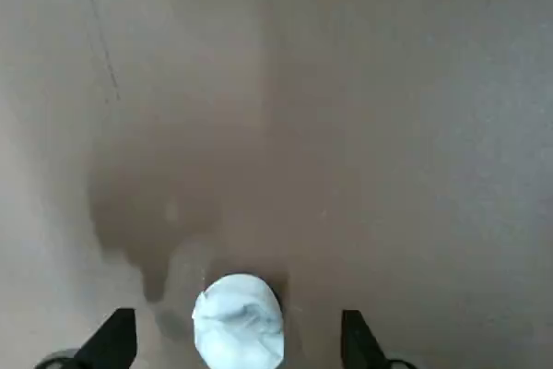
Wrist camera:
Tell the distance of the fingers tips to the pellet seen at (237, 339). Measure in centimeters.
1.1 centimeters
